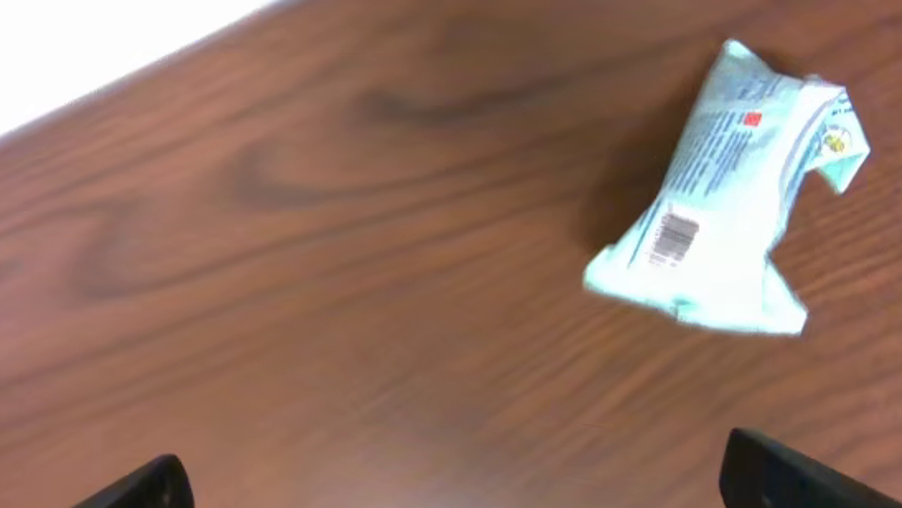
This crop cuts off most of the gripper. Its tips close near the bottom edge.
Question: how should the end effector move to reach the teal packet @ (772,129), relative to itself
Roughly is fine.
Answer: 13 centimeters right, 4 centimeters up and 14 centimeters forward to get there.

